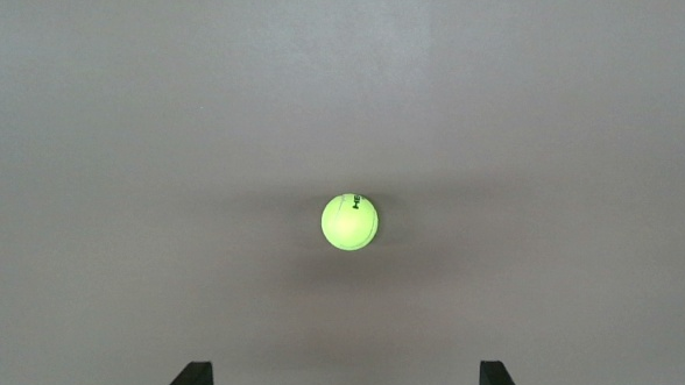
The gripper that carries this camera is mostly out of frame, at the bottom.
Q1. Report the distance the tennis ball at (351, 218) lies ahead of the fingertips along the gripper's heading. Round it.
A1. That'd be 33 cm.

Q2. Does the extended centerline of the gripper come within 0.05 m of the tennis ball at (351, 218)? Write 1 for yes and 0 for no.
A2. 1

